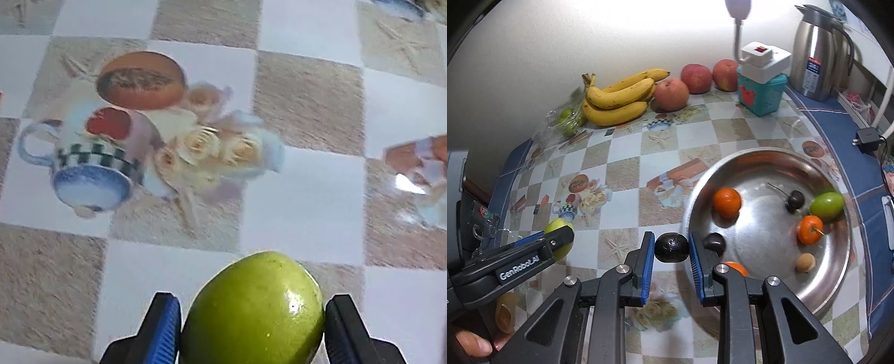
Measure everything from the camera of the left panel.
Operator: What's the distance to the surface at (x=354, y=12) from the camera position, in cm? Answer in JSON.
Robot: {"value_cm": 26.8}
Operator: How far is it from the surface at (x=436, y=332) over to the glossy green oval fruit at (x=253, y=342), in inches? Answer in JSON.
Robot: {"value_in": 5.8}
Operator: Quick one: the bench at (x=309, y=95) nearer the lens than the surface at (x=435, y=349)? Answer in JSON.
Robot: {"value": false}
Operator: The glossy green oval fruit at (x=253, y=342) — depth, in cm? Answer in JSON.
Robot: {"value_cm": 10.7}
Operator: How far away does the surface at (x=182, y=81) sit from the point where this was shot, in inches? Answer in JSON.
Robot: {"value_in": 9.5}
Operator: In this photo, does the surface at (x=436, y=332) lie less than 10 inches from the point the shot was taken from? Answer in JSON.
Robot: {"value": true}
